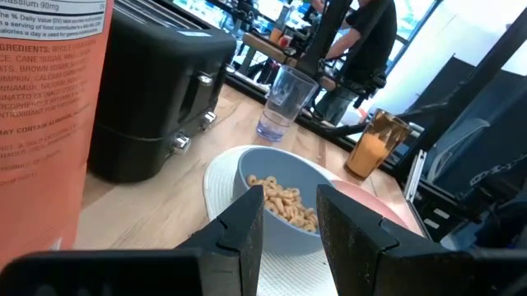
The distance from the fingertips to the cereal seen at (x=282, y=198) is 22 cm.
